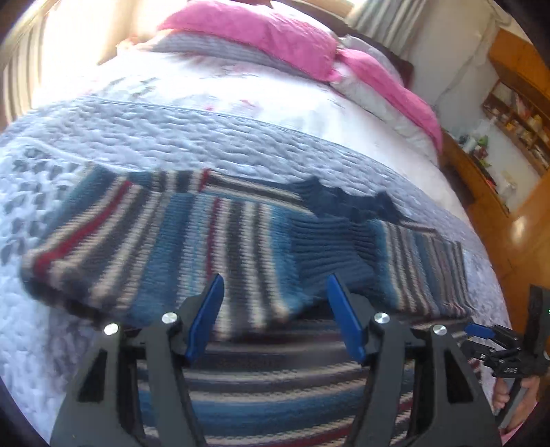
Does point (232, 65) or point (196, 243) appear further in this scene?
point (232, 65)

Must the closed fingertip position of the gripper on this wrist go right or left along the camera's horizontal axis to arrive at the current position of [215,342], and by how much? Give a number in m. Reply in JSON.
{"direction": "left", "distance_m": 0.048}

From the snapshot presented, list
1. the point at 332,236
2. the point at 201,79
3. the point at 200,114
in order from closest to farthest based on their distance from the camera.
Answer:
the point at 332,236
the point at 200,114
the point at 201,79

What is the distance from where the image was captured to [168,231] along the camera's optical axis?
0.181m

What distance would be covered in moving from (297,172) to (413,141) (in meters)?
0.823

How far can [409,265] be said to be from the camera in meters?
0.269

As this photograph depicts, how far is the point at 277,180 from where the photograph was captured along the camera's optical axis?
0.294 meters

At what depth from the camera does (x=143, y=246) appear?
0.165 meters

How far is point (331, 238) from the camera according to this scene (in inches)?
9.36

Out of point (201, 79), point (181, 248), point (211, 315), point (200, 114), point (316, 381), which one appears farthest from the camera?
point (201, 79)

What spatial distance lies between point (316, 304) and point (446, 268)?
33.0 cm

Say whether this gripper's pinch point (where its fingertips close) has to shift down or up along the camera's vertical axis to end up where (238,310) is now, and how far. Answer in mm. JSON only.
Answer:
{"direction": "down", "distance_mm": 34}

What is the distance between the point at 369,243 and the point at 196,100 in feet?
1.224

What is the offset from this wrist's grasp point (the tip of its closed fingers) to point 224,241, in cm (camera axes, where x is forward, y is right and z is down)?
(6.5, -4.8, -2.0)

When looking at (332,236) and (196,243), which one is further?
(332,236)

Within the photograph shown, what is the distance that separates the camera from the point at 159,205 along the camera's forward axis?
7.51 inches

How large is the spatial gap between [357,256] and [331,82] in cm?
67.0

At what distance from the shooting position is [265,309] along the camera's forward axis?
16.7 cm

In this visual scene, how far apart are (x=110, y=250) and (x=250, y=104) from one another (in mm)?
350

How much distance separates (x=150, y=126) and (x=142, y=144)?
0.042 m

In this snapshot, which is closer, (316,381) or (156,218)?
(316,381)

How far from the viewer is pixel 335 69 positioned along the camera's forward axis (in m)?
0.612

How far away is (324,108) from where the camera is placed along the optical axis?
1.568 ft

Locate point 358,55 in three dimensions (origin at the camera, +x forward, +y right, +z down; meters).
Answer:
(0.584, 0.330, -0.681)

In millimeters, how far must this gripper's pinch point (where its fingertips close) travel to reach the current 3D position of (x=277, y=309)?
54

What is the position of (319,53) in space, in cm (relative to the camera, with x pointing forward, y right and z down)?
(55.3, 15.5, -61.6)

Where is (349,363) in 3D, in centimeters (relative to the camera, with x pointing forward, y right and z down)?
(15.8, 6.8, 12.8)
